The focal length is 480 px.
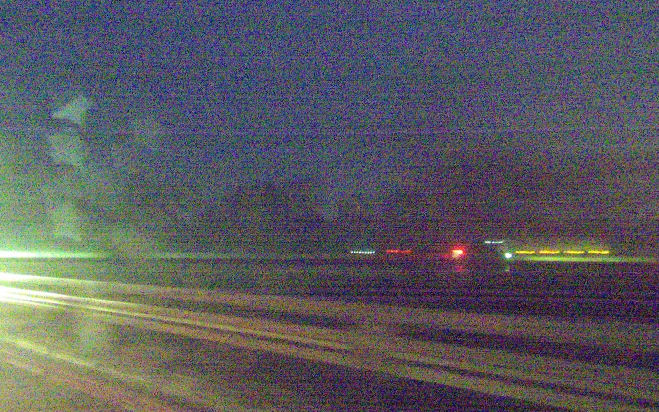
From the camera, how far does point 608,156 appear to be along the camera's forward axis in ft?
24.5

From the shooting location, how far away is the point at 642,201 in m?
7.41

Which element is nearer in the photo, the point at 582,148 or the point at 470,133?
the point at 582,148

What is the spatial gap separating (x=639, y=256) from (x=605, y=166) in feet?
4.70

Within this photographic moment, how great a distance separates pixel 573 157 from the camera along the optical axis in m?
8.16

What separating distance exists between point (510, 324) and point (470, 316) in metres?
0.74

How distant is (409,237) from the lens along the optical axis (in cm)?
936

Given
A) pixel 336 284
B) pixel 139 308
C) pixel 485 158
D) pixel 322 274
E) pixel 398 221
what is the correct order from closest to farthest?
pixel 485 158
pixel 398 221
pixel 139 308
pixel 336 284
pixel 322 274

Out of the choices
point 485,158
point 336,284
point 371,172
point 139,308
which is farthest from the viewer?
point 336,284

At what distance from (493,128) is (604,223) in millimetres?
3060

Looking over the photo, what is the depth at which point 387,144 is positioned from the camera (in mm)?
8210

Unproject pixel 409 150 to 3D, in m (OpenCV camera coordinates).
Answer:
(1.17, -0.78, 7.27)

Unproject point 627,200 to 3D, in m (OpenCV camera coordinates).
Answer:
(4.25, -0.07, 7.31)

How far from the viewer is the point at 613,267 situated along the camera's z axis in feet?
26.8

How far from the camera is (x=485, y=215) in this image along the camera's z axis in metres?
7.07

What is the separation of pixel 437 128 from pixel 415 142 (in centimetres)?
74

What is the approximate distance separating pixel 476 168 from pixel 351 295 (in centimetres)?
807

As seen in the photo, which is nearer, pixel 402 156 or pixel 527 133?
pixel 402 156

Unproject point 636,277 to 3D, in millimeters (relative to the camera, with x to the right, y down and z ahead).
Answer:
(5404, 1250, 8956)

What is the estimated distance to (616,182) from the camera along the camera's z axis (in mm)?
6987

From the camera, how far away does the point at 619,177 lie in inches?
286

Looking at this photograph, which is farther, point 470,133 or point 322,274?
point 322,274

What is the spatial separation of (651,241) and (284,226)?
72437 mm
